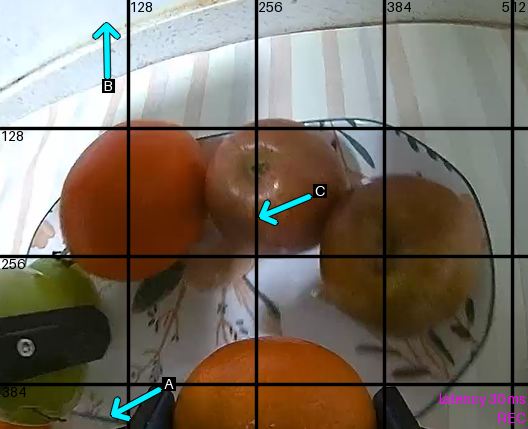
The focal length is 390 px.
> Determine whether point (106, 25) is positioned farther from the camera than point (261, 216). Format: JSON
{"answer": true}
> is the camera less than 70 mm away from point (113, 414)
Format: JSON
{"answer": false}
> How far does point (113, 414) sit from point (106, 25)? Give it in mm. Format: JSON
{"answer_mm": 287}
